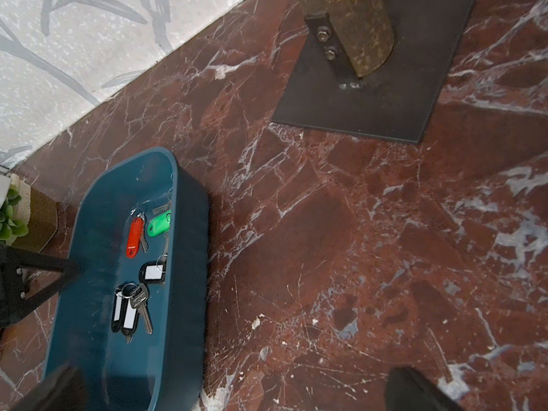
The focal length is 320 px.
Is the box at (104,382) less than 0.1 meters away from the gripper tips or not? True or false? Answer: false
